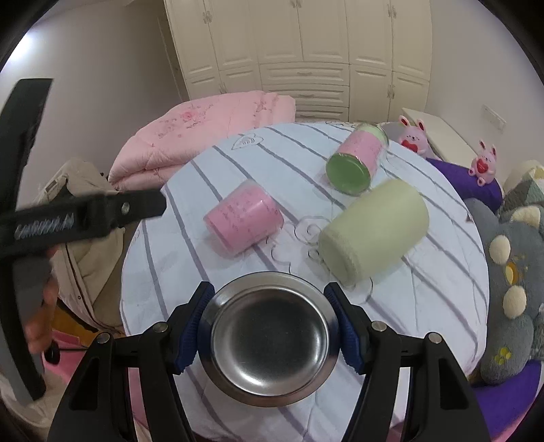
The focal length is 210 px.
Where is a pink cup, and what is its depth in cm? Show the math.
Pixel: (248, 215)
Opposite edges: (220, 241), (271, 197)
Span in pixels = √((271 − 220)² + (241 − 197)²) = 67 px
True span ≈ 7.1 cm
Distance from the camera = focal length × true span ÷ span in pixels = 210 × 7.1 ÷ 67 = 22.3 cm
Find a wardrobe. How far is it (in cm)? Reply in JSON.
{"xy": [327, 74], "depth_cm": 136.5}
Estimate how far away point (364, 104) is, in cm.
149.7
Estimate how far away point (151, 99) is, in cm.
216.0
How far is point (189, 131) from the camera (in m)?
0.88
